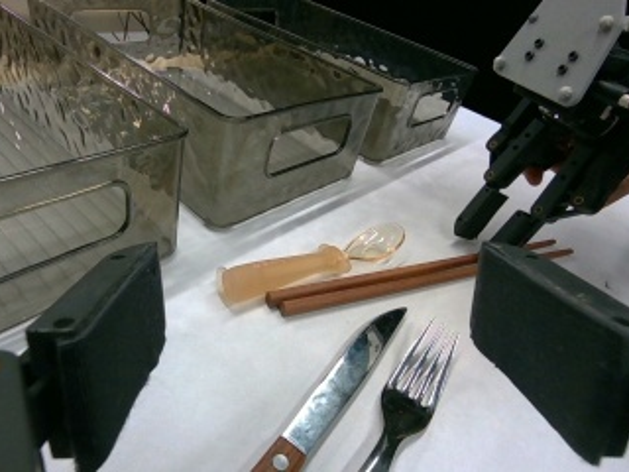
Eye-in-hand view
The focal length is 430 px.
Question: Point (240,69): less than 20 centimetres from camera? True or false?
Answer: False

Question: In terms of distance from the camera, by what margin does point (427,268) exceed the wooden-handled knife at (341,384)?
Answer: 7.7 centimetres farther.

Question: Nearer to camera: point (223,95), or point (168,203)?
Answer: Point (168,203).

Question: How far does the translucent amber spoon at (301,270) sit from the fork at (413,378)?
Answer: 8.1 centimetres

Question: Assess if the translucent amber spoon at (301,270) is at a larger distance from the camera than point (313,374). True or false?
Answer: True

